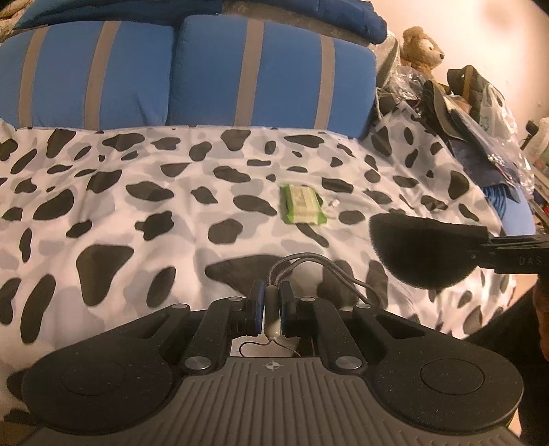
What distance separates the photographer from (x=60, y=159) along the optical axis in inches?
16.13

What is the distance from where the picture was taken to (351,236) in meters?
0.405

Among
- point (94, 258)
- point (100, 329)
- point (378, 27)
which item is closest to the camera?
point (100, 329)

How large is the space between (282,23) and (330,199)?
0.585 metres

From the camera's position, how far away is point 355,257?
36.7 cm

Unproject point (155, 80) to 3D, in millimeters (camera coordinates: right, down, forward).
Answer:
(-284, -360, 496)

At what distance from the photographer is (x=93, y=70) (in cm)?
40.0

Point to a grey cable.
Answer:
(295, 264)

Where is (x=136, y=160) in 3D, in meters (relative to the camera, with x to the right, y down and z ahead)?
(-0.258, -0.130, 0.423)

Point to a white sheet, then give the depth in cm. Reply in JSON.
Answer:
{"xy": [171, 212], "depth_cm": 35.5}

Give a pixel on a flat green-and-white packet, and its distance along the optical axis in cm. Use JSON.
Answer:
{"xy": [302, 203], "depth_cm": 41.4}

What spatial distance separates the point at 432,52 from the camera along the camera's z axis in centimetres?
71.7

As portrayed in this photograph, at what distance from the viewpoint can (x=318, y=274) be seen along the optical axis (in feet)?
1.077

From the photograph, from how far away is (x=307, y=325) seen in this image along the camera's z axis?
9.7cm

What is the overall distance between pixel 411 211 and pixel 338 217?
0.682ft

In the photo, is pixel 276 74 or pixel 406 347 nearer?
pixel 406 347

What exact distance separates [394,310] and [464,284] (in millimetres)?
204

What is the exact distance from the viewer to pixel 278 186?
0.484m

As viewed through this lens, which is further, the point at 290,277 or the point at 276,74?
the point at 276,74

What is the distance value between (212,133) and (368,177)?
0.393 metres
